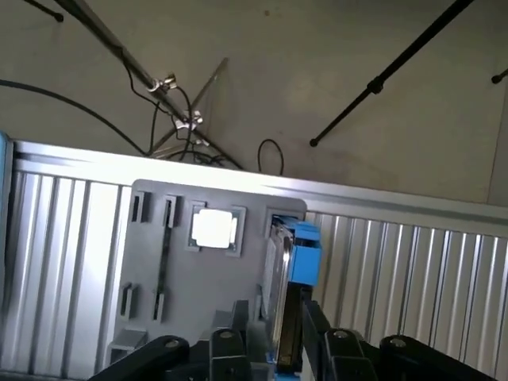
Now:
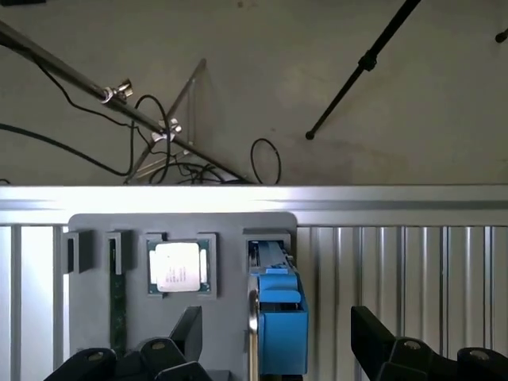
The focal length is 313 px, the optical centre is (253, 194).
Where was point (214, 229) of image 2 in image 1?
[244, 204]
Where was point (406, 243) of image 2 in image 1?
[386, 235]
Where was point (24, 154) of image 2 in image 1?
[45, 122]
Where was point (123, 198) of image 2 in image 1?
[177, 171]
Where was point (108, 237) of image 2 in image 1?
[166, 199]
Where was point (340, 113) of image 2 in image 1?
[344, 126]
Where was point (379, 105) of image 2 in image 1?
[380, 124]
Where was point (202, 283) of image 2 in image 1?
[230, 243]
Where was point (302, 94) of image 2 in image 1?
[312, 104]
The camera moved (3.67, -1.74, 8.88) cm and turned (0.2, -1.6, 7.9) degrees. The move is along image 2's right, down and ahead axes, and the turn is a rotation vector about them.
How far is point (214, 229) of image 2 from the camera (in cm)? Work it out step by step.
In image 1: (244, 204)
Lens distortion: small
Corrected for the turn = (244, 204) rotated by (-0.2, 1.6, -7.9) degrees = (254, 206)
Shift in x = 254 − 214 = 40 px
Pixels from centre = 254 − 253 = 1 px
Depth = (focal length × move right − pixels from centre × move ahead) ÷ shift = (313 × 3.67 − 1 × 8.88) ÷ 40 = (1148.71 − 8.88) ÷ 40 = 1139.83 ÷ 40 = 28.5 cm
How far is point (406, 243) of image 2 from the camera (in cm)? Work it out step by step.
In image 1: (386, 235)
Lens distortion: small
Corrected for the turn = (386, 235) rotated by (-0.2, 1.6, -7.9) degrees = (401, 217)
Shift in y = 217 − 243 = -26 px
Pixels from centre = 217 − 194 = 23 px
Depth = (focal length × move down − pixels from centre × move ahead) ÷ shift = (313 × (-1.74) − 23 × 8.88) ÷ (-26) = (-544.62 − 204.24) ÷ (-26) = -748.86 ÷ (-26) = 28.8 cm
